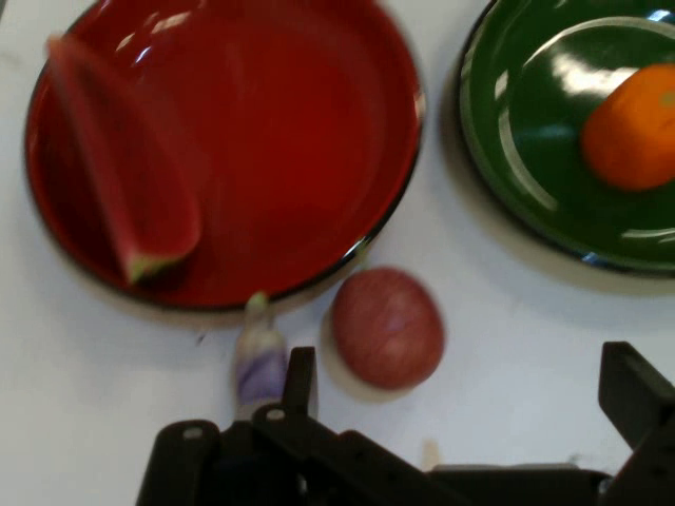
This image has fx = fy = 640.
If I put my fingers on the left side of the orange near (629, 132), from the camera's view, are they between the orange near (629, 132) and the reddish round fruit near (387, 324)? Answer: yes
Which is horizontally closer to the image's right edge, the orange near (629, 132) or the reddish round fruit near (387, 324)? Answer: the orange
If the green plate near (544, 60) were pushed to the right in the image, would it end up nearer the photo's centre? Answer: no
